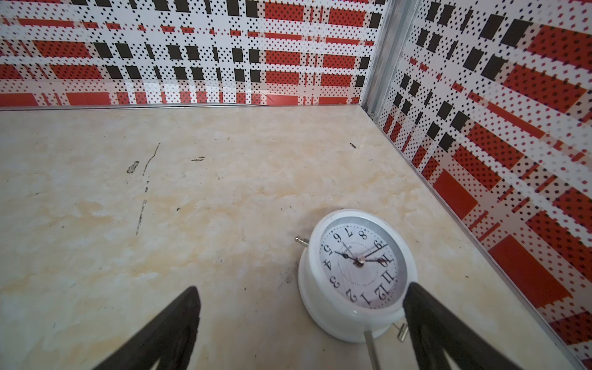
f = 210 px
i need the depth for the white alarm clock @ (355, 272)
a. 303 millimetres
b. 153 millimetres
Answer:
b
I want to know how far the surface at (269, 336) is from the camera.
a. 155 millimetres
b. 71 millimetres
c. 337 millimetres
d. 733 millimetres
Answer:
a
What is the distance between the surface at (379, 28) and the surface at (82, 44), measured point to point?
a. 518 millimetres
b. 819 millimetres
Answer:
a
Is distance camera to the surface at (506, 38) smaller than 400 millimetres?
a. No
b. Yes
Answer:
b
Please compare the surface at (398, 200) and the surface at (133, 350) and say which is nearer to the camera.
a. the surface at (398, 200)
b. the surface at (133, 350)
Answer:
b
